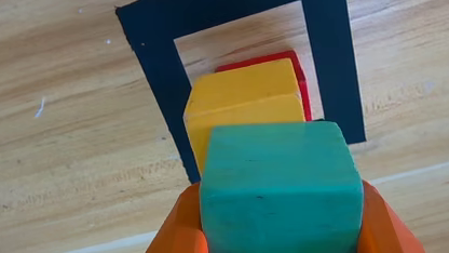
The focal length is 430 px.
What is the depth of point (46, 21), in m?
0.20
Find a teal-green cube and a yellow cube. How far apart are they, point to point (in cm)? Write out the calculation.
Teal-green cube: pixel (283, 185), depth: about 10.5 cm
Yellow cube: pixel (258, 93), depth: about 13.9 cm
Difference in the image plane: about 2.9 cm
Depth difference = 13.9 - 10.5 = 3.4 cm
Distance = sqrt(difference in the image plane^2 + depth difference^2) = sqrt(2.9^2 + 3.4^2) = 4.5 cm
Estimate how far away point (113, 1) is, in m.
0.19
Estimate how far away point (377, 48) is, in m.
0.20
